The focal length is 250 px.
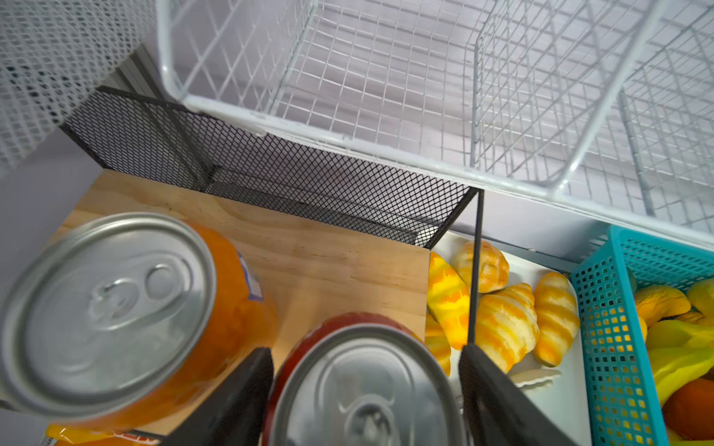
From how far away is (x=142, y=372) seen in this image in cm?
6.7

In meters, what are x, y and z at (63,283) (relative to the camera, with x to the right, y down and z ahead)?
(-0.086, 0.017, 0.072)

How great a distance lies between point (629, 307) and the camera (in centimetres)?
29.7

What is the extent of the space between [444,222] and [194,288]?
0.160 metres

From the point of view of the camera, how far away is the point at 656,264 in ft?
1.234

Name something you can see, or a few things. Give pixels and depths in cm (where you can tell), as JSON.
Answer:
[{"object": "orange soda can", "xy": [116, 309], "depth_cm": 7.2}, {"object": "wooden shelf", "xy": [328, 262], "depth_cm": 20.1}, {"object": "red cola can", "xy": [367, 385]}]

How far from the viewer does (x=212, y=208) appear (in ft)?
0.678

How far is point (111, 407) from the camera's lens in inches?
2.49

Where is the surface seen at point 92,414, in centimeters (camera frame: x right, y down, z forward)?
(-6.6, 4.5, 6.2)

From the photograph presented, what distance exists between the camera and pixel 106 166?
214 millimetres

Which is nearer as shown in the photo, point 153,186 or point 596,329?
point 153,186

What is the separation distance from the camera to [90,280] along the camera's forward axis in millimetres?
74

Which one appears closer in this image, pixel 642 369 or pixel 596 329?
pixel 642 369

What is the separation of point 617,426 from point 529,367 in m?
0.097

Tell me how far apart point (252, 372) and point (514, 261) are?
43.3 centimetres

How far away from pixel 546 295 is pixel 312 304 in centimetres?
35.8

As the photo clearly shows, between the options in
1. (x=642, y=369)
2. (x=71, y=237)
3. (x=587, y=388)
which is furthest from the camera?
(x=587, y=388)

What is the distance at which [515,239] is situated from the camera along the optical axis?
0.422 m
